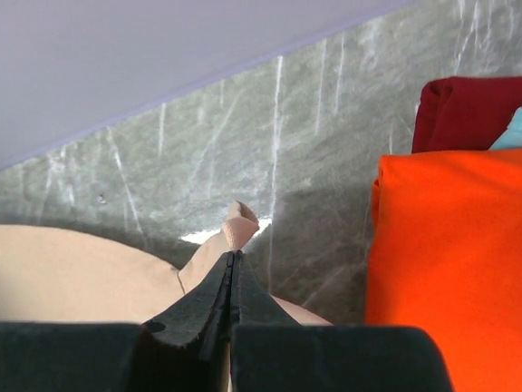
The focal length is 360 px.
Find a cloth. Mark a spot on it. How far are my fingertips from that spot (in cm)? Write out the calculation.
Where the fingertips would meet: at (234, 260), depth ≈ 14.9 cm
Cloth: at (464, 112), depth ≈ 23.9 cm
Ahead = object depth − fingertip depth = 23.9 − 14.9 = 9.0 cm
Right of the fingertips ≈ 15.2 cm
Down from the fingertips ≈ -8.8 cm
Straight-line distance = √(ahead² + right² + down²) = √(9.0² + 15.2² + (-8.8)²) = 19.7 cm
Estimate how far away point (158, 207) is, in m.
0.436
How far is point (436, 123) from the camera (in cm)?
25.7
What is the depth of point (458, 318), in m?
0.241
